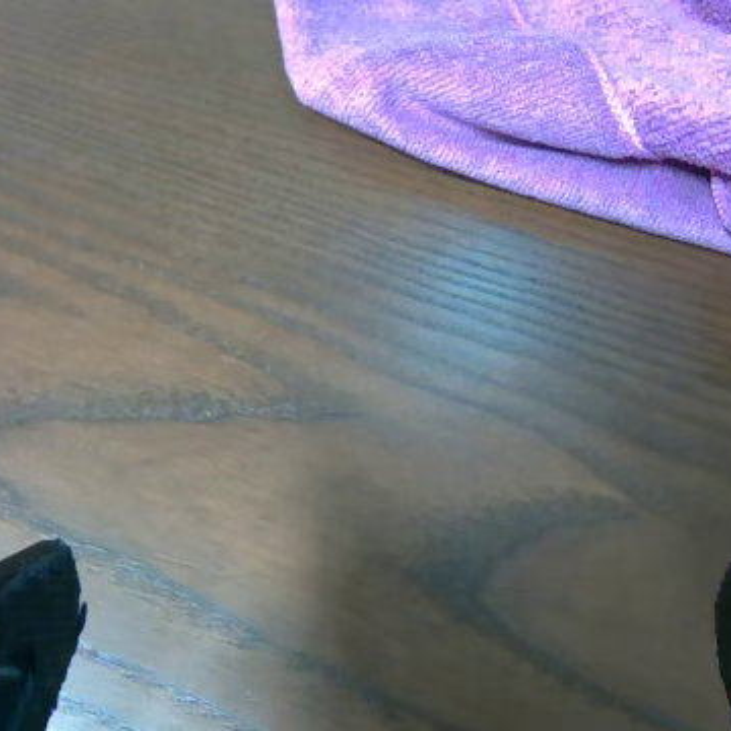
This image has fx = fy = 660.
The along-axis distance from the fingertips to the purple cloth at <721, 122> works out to 5 inches.
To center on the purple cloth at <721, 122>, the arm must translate right.
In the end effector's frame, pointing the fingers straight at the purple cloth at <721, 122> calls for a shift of 4 inches to the right and 2 inches up.
